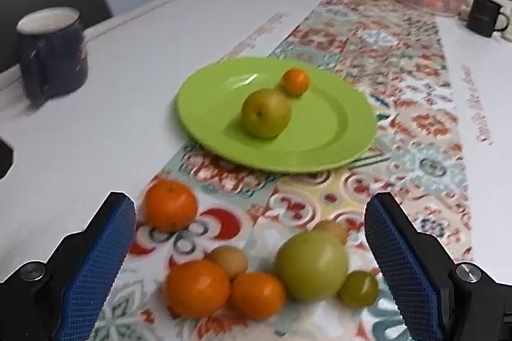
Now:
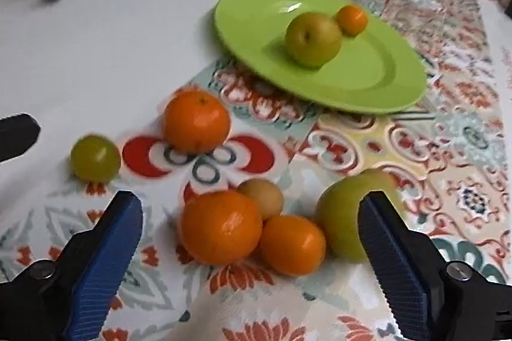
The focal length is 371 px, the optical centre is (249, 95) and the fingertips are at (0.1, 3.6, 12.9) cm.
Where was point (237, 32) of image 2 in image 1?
[198, 118]
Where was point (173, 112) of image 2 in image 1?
[150, 200]
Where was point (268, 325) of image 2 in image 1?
out of view
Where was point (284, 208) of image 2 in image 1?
[249, 266]
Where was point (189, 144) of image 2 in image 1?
[166, 225]
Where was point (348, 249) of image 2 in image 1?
[306, 291]
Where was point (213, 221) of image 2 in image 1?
[188, 285]
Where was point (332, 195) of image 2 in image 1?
[286, 251]
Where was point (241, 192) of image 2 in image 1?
[210, 259]
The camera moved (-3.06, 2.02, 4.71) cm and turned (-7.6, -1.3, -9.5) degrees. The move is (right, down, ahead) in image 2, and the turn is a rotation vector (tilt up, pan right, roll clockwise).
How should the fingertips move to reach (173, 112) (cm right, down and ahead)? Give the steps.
Same point in image 1: (150, 200)
Lens distortion: too large to triangulate
Depth by eye ~ 21.8 cm
Right of the camera = (x - centre x) * depth / focal length = (173 - 249) * 21.8 / 371 = -4.5 cm
Down from the camera = (y - centre y) * depth / focal length = (112 - 95) * 21.8 / 371 = 1.0 cm
From the fingertips = (right, down, depth) - fingertips = (-4.5, 1.0, 21.8) - (0.1, 3.6, 12.9) = (-4.6, -2.6, 8.9) cm
Between the fingers? no
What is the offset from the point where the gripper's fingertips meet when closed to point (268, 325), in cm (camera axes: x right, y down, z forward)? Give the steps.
Same point in image 1: out of view, so can't triangulate
Depth by eye ~ 15.7 cm
Right of the camera ~ 0.9 cm
Down from the camera ~ 11.3 cm
From the fingertips = (right, down, depth) - fingertips = (0.9, 11.3, 15.7) - (0.1, 3.6, 12.9) = (0.8, 7.7, 2.8) cm
Between the fingers? no
